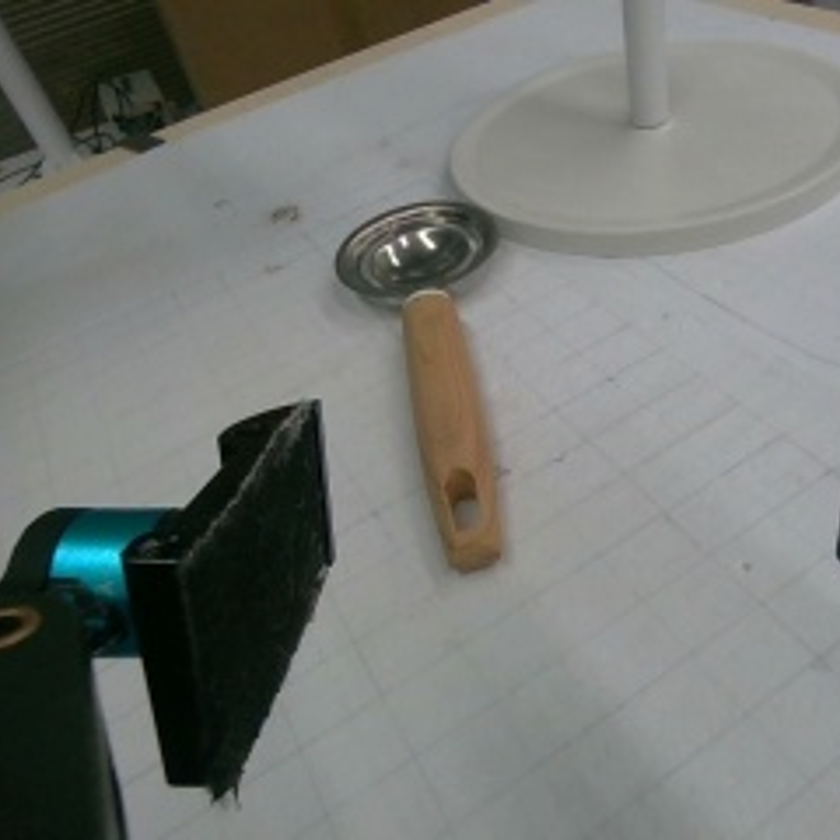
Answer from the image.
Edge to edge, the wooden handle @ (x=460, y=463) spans 1 inch.
